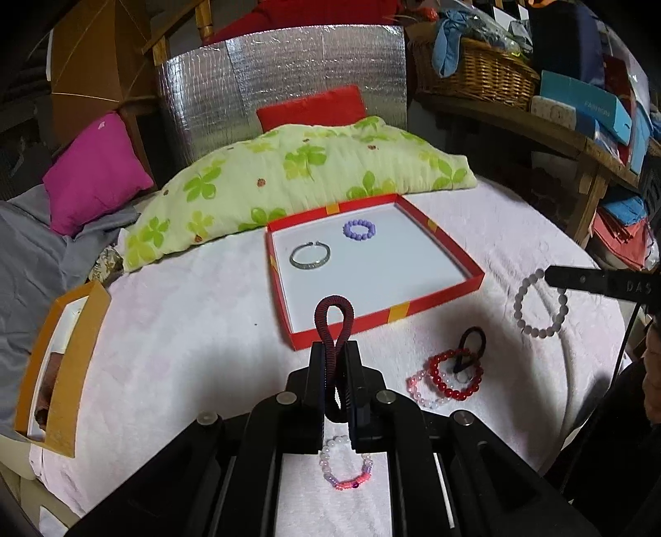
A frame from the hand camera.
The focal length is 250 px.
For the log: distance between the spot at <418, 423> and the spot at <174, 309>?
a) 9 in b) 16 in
b) 16 in
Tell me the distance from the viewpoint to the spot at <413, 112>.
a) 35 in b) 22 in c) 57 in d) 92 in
a) 35 in
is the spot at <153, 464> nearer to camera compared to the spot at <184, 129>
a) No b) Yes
b) Yes
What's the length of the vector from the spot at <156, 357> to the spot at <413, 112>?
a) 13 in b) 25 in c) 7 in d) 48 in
d) 48 in
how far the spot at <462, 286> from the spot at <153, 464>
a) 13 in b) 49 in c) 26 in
a) 13 in
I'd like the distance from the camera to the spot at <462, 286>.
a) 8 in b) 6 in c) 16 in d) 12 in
d) 12 in
